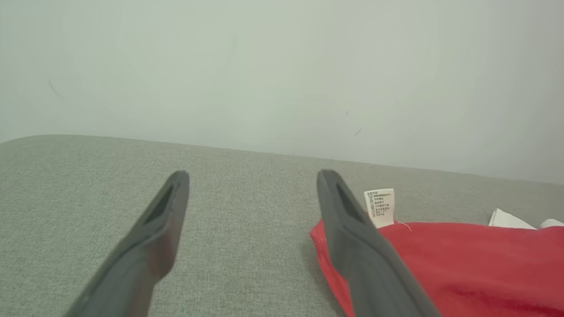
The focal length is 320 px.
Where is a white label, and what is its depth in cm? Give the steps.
Location: (379, 196)
Opposite edges: (378, 189), (385, 226)
Span in the image = √((385 − 378)² + (226 − 189)²) = 38 px
True span ≈ 3.2 cm
Depth = focal length × true span / span in the image = 320 × 3.2 / 38 = 26.9 cm
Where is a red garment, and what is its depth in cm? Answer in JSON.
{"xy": [549, 295], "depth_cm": 21.4}
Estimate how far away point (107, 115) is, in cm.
60.4
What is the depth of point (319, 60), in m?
0.58
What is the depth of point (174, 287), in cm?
23.4
